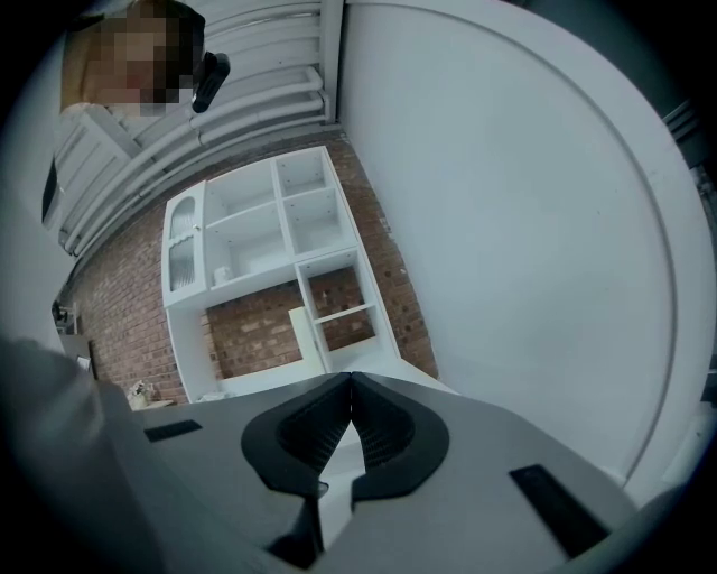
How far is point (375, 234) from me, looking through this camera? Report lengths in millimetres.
That's 1025 millimetres.
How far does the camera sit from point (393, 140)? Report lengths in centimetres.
Depth: 66.4 centimetres.
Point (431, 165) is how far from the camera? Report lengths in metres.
0.526 metres from the camera.
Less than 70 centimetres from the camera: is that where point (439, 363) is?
no
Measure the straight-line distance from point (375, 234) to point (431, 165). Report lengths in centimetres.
Close to 54.2 centimetres.
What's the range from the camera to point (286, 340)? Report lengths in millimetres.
861 millimetres or so.
